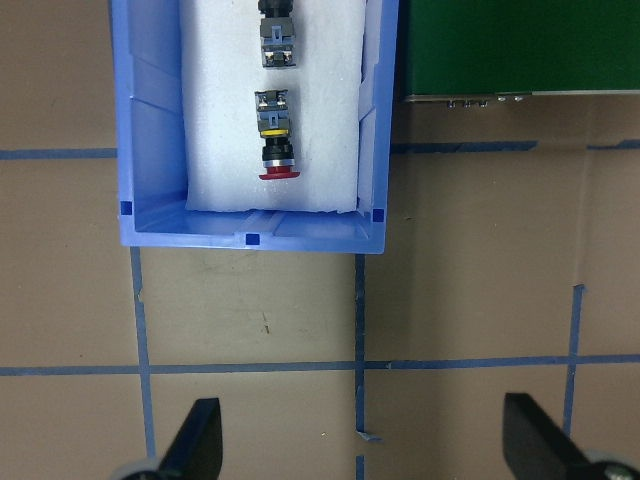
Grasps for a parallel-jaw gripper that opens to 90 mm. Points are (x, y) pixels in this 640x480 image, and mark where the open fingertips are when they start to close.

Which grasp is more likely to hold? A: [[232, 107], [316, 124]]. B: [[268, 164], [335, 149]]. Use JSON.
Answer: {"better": "A", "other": "finger_hits_object"}

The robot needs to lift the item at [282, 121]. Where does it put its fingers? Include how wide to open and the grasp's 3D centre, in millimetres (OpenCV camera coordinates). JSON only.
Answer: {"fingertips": [[252, 140], [302, 133]], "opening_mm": 48, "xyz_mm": [-44, -96, 434]}

